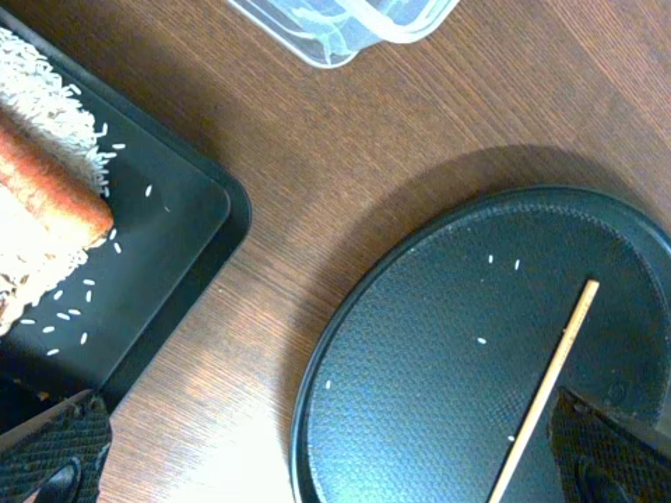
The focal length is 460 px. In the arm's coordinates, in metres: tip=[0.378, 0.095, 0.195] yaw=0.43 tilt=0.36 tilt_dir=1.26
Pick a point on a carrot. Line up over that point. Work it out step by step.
Carrot: at (69, 208)
Going straight down, the gripper lands at: (251, 245)
Gap right in the image ≈ -0.094 m
Gap up in the image ≈ 0.029 m
Image right, in the arm's axes = (cos(yaw), sin(yaw)) = (cos(0.43), sin(0.43)) = (0.909, 0.417)
Image up, in the arm's axes = (-sin(yaw), cos(yaw)) = (-0.417, 0.909)
Move = gap right × image right + gap up × image up = -0.094 × (0.909, 0.417) + 0.029 × (-0.417, 0.909) = (-0.098, -0.013) m
New position = tip + move = (0.378, 0.095) + (-0.098, -0.013) = (0.280, 0.082) m
Distance to move = √((-0.098)² + (-0.013)²) = 0.099 m
Lined up already (within 0.02 m)? 0.099 ≥ 0.02, so no
